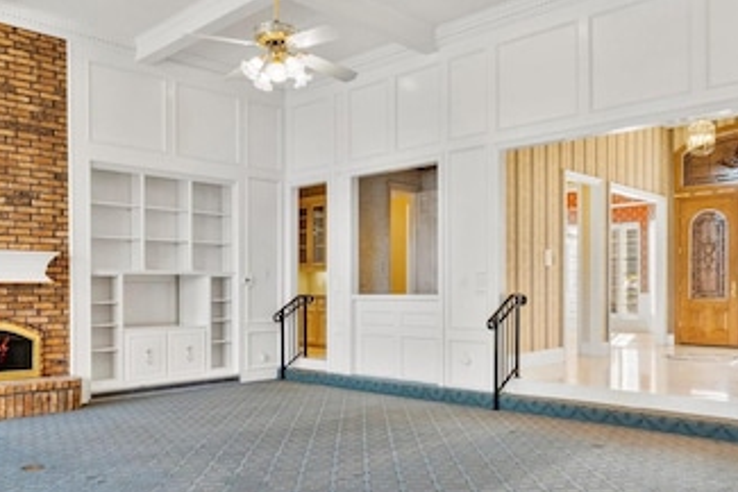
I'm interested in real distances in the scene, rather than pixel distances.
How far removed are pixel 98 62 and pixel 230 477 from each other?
5200 millimetres

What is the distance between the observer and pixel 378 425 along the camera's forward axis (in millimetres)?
5675

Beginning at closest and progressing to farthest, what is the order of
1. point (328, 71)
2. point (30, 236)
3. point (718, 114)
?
1. point (328, 71)
2. point (718, 114)
3. point (30, 236)

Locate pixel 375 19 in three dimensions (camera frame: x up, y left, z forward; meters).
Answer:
(2.18, -0.08, 6.62)

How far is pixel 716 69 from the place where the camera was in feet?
17.3

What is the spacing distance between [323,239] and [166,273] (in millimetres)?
2683

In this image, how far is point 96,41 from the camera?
24.4 ft

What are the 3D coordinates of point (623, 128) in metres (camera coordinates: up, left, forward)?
(1.03, -2.26, 5.92)

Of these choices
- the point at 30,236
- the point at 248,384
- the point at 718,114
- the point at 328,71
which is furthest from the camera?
the point at 248,384

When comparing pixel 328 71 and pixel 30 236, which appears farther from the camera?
pixel 30 236

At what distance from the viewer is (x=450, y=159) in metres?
7.23

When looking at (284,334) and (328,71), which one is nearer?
(328,71)

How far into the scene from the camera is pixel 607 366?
8.04 meters

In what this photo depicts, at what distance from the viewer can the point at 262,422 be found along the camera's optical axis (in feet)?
19.1

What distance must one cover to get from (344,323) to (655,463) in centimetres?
455

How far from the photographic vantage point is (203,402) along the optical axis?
269 inches

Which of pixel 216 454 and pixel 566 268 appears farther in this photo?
pixel 566 268

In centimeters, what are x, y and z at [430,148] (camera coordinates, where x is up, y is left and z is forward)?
(106, -69, 741)

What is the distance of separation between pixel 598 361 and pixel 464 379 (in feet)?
8.27

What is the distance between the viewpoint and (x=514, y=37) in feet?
21.7

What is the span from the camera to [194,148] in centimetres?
824

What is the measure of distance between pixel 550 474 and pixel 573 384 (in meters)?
2.67

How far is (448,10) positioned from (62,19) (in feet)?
12.9
